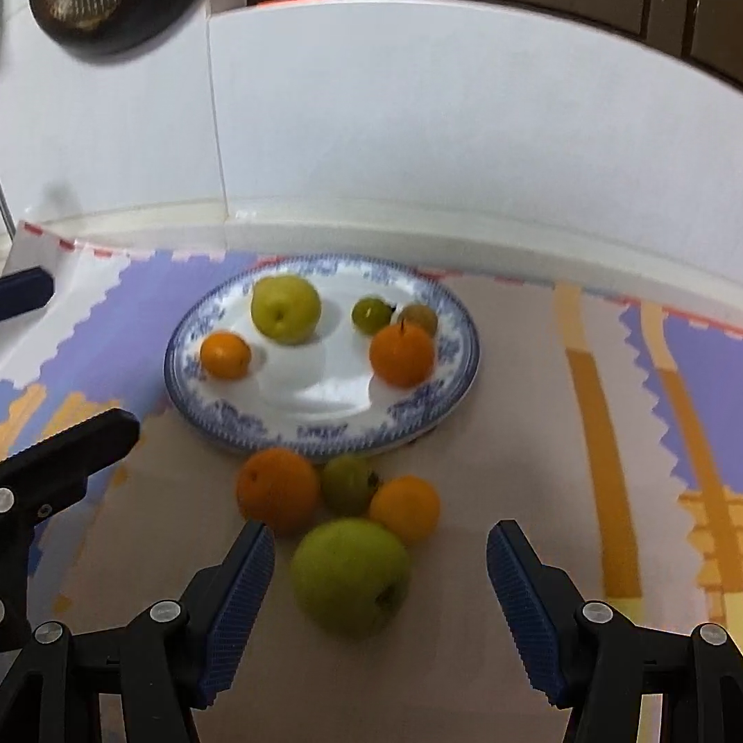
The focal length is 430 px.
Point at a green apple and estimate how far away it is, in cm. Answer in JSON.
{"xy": [351, 577], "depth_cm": 14.8}
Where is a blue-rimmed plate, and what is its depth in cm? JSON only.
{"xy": [209, 414], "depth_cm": 23.9}
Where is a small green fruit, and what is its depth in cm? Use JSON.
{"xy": [349, 485], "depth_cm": 19.9}
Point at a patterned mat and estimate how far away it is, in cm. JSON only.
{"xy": [514, 421], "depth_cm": 25.7}
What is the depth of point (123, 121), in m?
0.286
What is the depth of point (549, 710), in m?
0.145
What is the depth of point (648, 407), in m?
0.269
